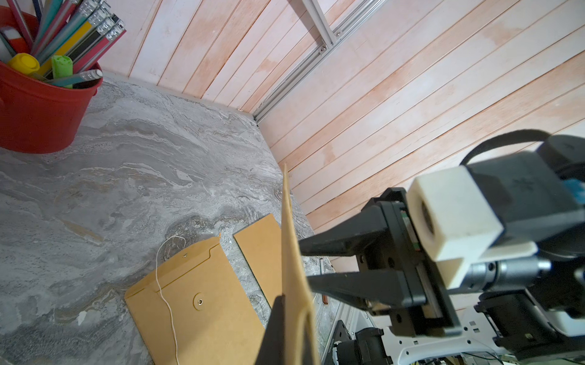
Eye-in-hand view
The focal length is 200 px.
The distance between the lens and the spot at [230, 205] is 48.8 cm.
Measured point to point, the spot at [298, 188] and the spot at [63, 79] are 72.0 cm apart.
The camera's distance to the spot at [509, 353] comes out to 34.6 cm.
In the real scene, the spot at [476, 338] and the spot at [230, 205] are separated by 53.8 cm, point to point.
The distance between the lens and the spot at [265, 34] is 57.0 cm.
